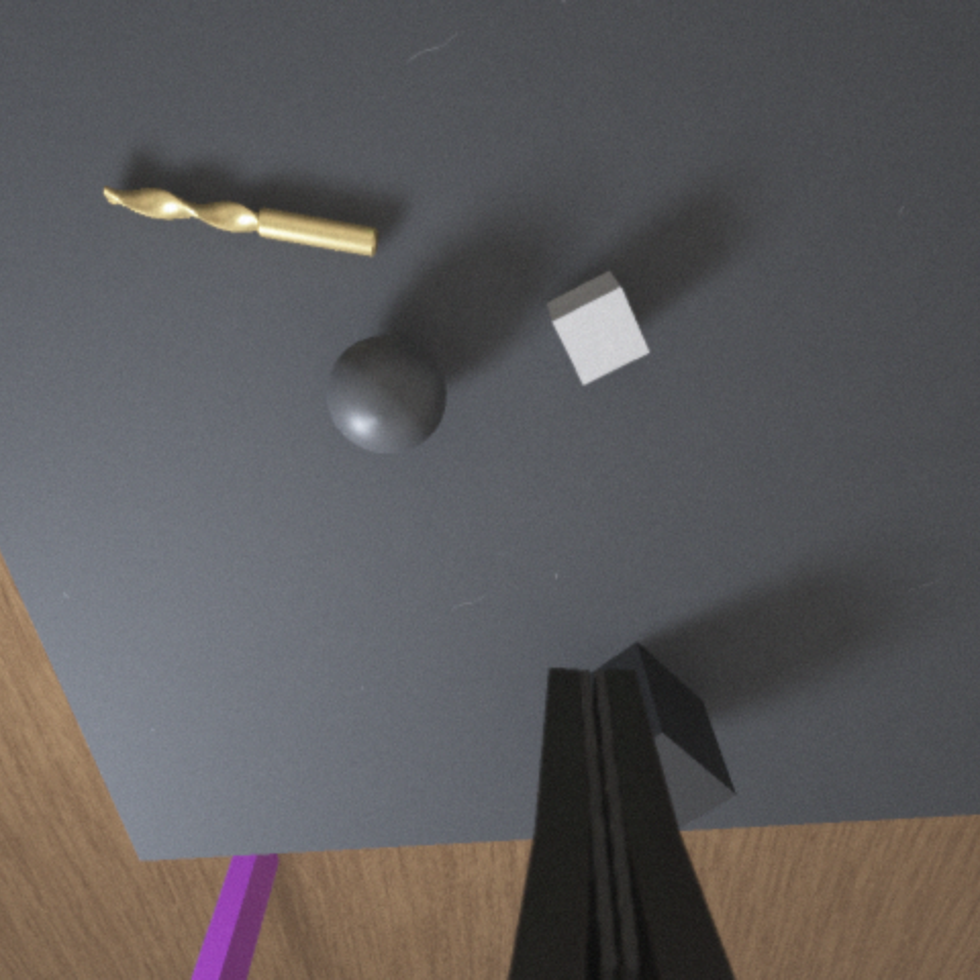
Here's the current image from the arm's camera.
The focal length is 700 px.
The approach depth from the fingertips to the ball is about 144 mm.
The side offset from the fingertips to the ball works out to 57 mm to the left.
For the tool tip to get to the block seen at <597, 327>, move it 14 mm to the right, 9 mm up and 164 mm forward.
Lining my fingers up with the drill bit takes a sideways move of 104 mm to the left.
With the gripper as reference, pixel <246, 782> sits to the left.
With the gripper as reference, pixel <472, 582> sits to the left.
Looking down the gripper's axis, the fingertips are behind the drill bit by 176 mm.
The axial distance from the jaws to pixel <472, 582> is 184 mm.
